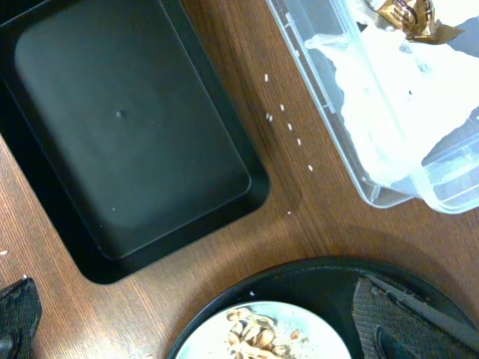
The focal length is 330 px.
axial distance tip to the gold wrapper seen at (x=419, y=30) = 25.2 centimeters.
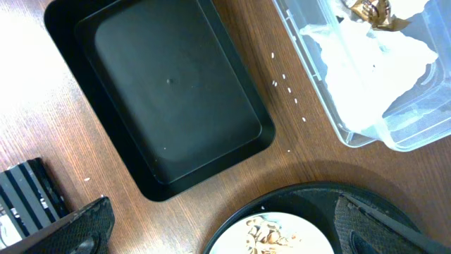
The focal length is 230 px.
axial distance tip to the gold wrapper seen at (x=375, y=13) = 25.6 centimeters.
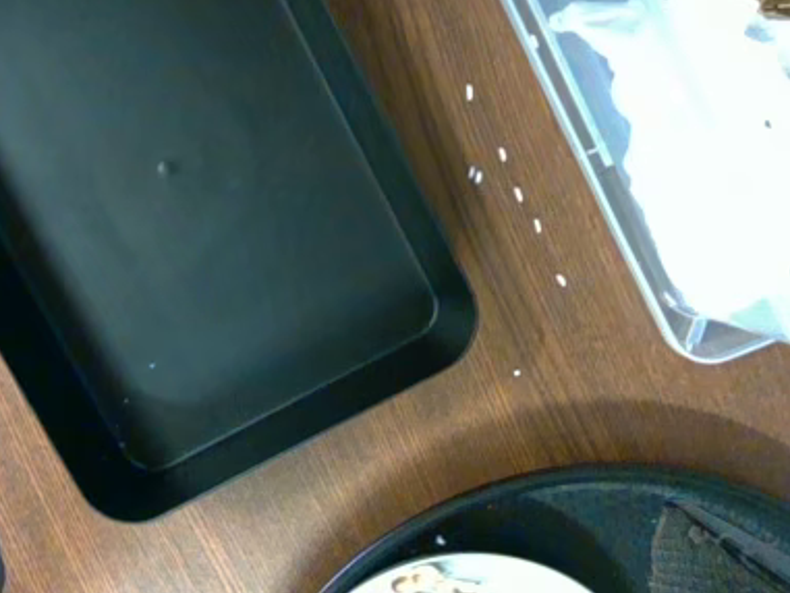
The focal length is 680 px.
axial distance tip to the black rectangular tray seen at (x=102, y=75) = 25.2 centimeters.
